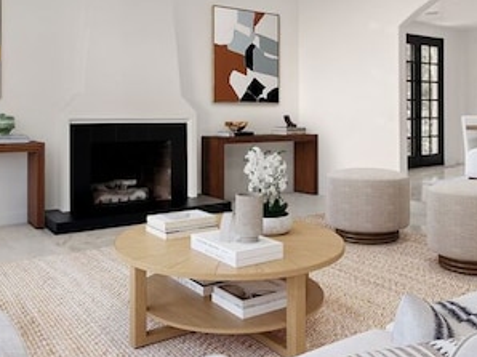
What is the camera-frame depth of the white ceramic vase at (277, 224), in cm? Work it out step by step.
Opposite edges: (262, 227), (292, 223)
Real size across the view ≈ 15.7 cm
Size in pixels = sqrt((292 - 262)^2 + (227 - 223)^2) = 30 px
Focal length ≈ 520 px
Distance from the camera = focal length * real size / size in pixels = 520 * 15.7 / 30 = 272.1 cm
